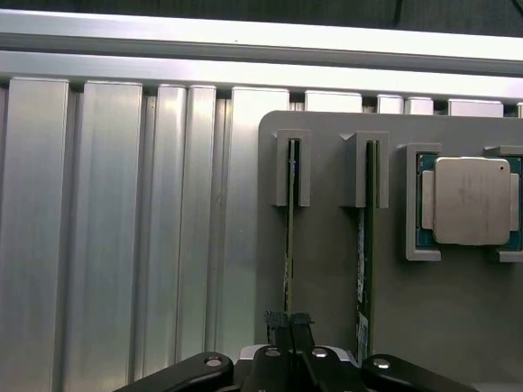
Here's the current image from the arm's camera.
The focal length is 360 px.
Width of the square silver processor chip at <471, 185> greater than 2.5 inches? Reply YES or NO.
NO.

